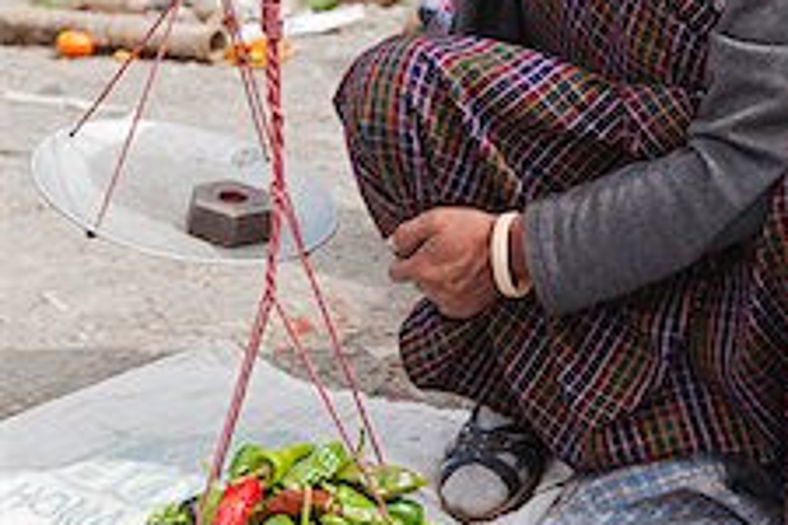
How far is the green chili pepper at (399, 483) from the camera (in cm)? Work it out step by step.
Edges: (374, 483), (426, 483)
Real span ≈ 5.5 cm
Span in the image = 426 - 374 = 52 px
Focal length ≈ 2260 px
Distance from the camera = focal length × real span / span in the image = 2260 × 5.5 / 52 = 239.0 cm
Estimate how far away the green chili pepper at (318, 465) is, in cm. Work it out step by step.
Edges: (289, 486), (337, 443)
Real span ≈ 6.8 cm
Span in the image = √((337 - 289)² + (486 - 443)²) = 64 px
Distance from the camera = focal length × real span / span in the image = 2260 × 6.8 / 64 = 240.1 cm
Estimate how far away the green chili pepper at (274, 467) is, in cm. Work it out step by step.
Edges: (234, 455), (309, 453)
Real span ≈ 8.0 cm
Span in the image = √((309 - 234)² + (455 - 453)²) = 75 px
Distance from the camera = focal length × real span / span in the image = 2260 × 8.0 / 75 = 241.1 cm
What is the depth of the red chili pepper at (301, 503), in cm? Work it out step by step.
Edges: (263, 504), (332, 502)
Real span ≈ 7.1 cm
Span in the image = √((332 - 263)² + (504 - 502)²) = 69 px
Distance from the camera = focal length × real span / span in the image = 2260 × 7.1 / 69 = 232.6 cm
